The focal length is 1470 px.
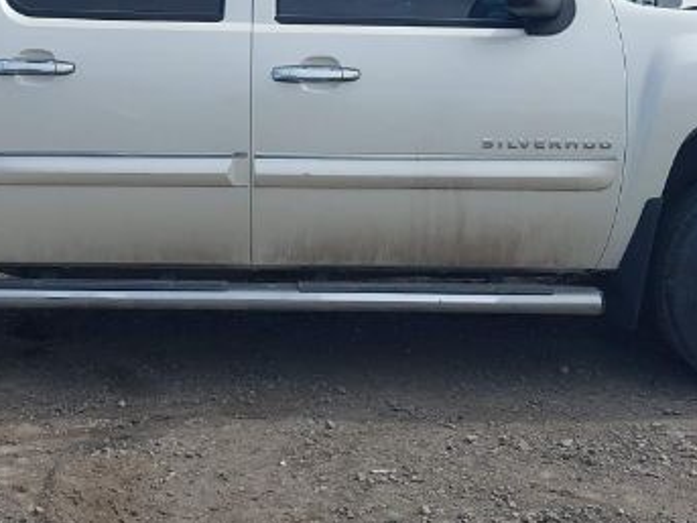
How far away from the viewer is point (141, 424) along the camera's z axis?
199 inches

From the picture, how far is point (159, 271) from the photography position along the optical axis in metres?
5.49

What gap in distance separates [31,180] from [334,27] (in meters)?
1.18

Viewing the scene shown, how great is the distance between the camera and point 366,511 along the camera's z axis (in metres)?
4.39

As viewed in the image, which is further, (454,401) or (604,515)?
(454,401)

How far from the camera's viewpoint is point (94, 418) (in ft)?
16.7

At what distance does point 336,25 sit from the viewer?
509 cm

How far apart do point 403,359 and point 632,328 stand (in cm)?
87

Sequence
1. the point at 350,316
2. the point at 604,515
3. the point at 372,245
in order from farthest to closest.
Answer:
the point at 350,316 > the point at 372,245 > the point at 604,515

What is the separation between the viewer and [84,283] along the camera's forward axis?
17.2 ft

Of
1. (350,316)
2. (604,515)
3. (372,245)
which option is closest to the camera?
(604,515)

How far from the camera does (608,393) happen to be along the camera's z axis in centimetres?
546

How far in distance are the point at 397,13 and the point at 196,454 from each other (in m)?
1.68

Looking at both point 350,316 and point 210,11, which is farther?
point 350,316

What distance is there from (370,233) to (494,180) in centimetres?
47

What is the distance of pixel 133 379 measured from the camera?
549cm

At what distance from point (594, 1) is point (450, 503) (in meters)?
1.87

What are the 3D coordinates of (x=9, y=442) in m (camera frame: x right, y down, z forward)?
(-1.13, 0.61, 4.85)

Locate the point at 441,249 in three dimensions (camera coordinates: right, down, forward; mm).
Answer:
(328, -45, 5269)

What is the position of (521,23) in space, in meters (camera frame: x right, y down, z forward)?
(0.59, -0.82, 5.11)

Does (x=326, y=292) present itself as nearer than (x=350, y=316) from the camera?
Yes

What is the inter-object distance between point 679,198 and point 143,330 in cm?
219

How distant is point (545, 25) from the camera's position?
16.8 ft
